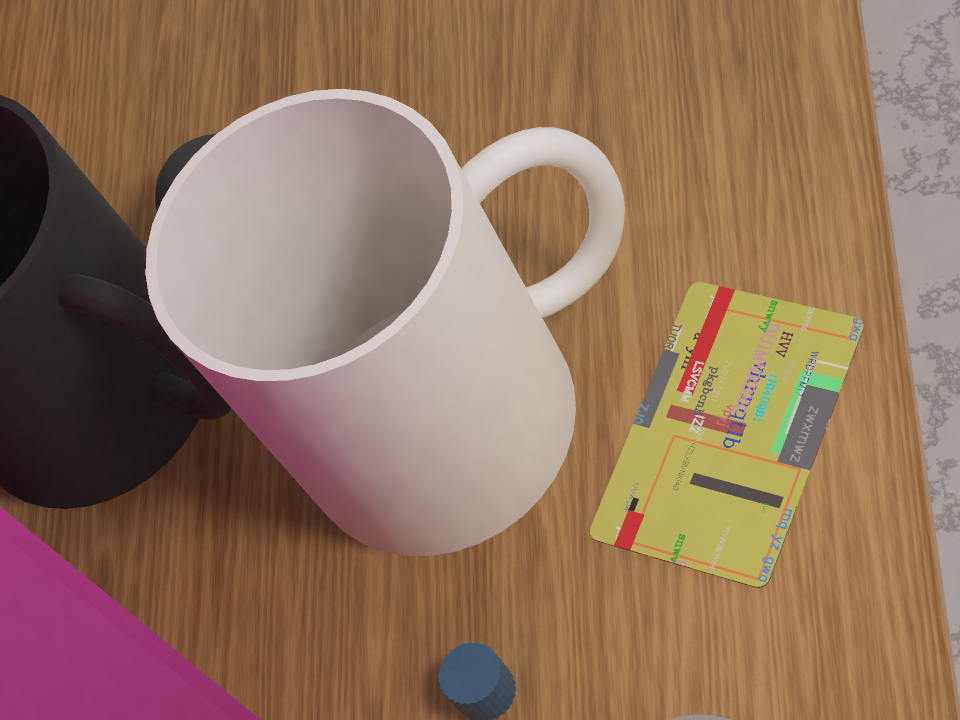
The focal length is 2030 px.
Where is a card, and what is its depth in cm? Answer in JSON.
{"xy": [728, 433], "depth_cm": 57.6}
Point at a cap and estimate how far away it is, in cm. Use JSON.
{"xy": [477, 681], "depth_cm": 54.7}
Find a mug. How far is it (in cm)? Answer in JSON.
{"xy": [336, 268], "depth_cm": 59.5}
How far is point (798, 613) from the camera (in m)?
0.55
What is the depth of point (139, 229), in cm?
67.4
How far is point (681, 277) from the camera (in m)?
0.60
